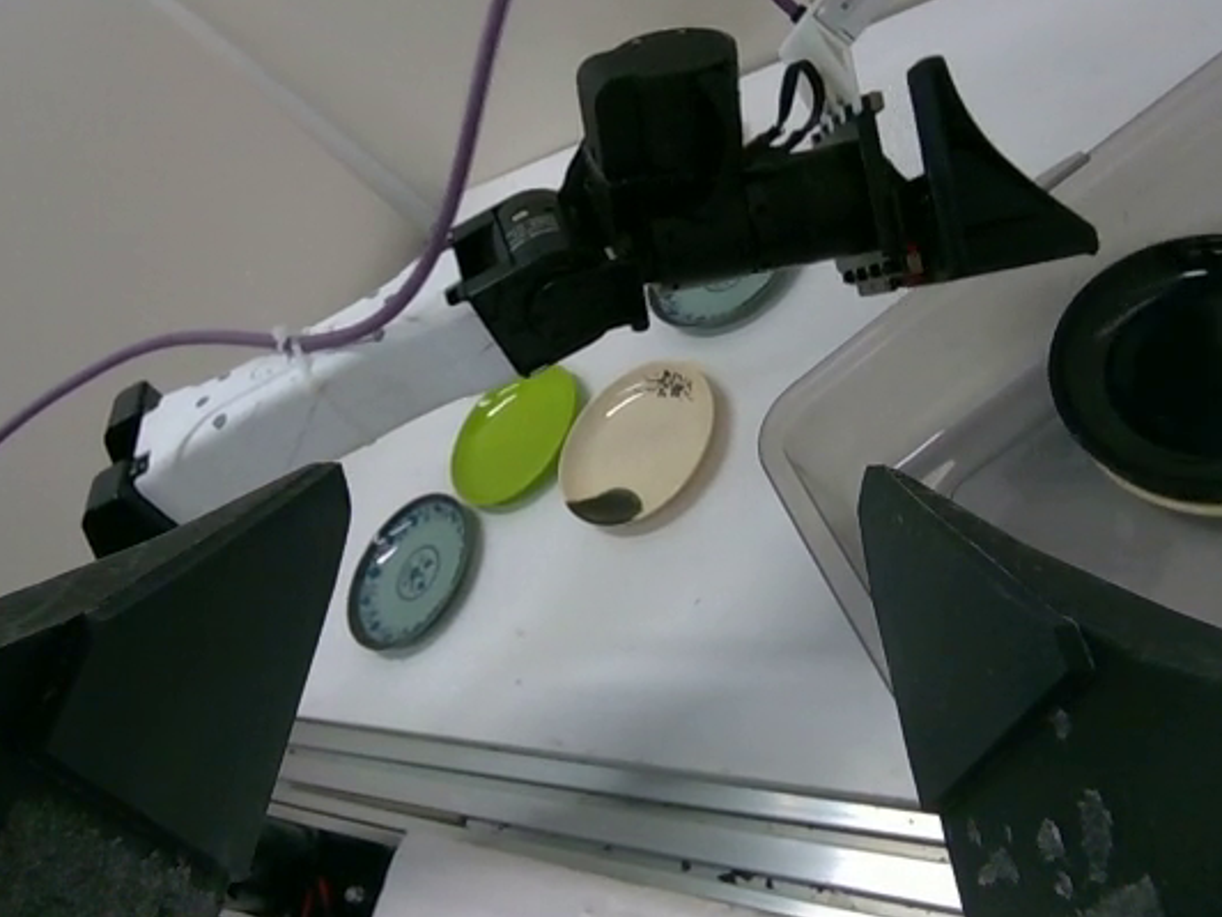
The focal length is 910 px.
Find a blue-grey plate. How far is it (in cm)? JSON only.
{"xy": [708, 309], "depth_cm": 77.6}
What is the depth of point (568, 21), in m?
0.966
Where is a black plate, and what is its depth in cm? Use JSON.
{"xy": [1197, 366], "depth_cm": 47.2}
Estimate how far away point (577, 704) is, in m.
0.633
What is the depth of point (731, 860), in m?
0.509
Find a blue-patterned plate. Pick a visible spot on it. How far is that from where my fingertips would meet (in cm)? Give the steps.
Where the fingertips would meet: pixel (598, 488), depth ≈ 14.9 cm
Blue-patterned plate: pixel (412, 575), depth ≈ 82.4 cm
Forward = object depth - fingertip depth = 82.4 - 14.9 = 67.5 cm
Right of the fingertips ≈ -19.7 cm
Down from the fingertips ≈ 16.7 cm
Total distance = sqrt(forward^2 + right^2 + down^2) = sqrt(67.5^2 + (-19.7)^2 + 16.7^2) = 72.3 cm
